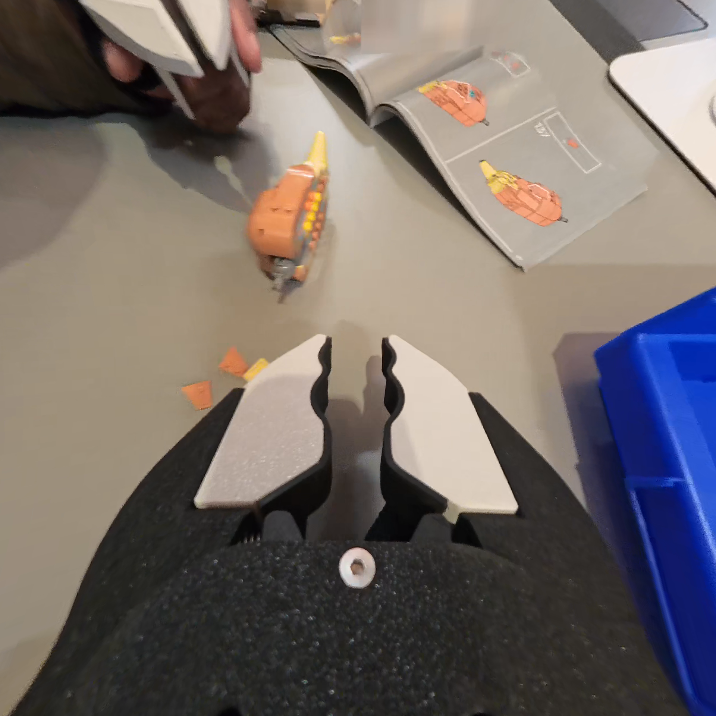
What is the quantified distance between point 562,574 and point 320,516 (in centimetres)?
12.5

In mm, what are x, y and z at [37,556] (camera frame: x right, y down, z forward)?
(-161, 100, 151)

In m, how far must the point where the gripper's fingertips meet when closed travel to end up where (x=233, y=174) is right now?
0.195

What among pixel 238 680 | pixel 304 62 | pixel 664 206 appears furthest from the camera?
pixel 304 62

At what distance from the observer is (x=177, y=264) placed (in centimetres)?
21.1

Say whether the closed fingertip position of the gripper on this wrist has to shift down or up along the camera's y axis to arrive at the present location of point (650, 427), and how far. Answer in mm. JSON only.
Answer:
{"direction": "down", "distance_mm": 38}

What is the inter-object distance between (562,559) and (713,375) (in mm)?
198

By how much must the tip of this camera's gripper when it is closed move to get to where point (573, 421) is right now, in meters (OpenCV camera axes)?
(0.124, 0.045, 0.028)

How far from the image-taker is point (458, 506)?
0.064 m

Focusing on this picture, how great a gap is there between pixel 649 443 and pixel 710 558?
0.041 m

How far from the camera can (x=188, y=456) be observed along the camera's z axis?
2.85 inches

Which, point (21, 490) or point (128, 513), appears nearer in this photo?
point (128, 513)

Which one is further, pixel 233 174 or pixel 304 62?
pixel 304 62

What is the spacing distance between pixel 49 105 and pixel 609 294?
437mm

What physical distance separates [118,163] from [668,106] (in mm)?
463

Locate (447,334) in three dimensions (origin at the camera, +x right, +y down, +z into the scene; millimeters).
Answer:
(57, -15, 192)

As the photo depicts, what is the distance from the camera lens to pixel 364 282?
0.205 meters

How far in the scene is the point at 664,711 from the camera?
40 mm

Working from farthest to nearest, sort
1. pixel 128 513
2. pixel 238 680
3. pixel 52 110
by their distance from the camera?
1. pixel 52 110
2. pixel 128 513
3. pixel 238 680

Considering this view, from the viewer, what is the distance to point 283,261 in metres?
0.177

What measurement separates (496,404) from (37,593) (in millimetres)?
254

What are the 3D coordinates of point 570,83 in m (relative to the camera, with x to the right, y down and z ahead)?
(0.193, -0.250, 0.274)

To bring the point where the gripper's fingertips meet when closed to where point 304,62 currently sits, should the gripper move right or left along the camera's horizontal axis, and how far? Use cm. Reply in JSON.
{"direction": "left", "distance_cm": 5.1}

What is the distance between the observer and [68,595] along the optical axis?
0.145 meters

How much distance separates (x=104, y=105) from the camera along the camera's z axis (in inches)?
9.48

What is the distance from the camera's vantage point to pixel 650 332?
13.3cm

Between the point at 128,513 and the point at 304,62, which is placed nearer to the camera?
the point at 128,513
